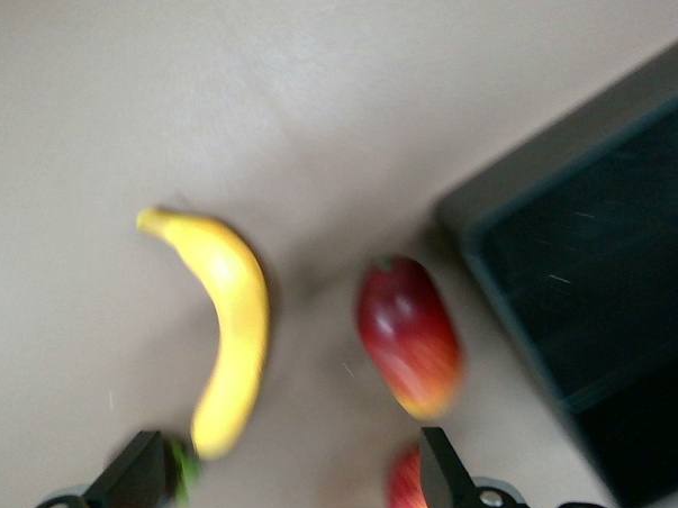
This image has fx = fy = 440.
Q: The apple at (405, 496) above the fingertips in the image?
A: No
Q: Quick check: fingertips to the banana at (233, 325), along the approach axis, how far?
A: Approximately 13.0 centimeters
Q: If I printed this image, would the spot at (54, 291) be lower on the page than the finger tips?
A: No
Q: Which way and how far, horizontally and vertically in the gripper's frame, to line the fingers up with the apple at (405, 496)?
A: 7.3 centimeters right, 11.9 centimeters down
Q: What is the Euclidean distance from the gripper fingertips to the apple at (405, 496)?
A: Approximately 20.7 centimeters
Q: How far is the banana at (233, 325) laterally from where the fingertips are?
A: 4.9 centimeters left
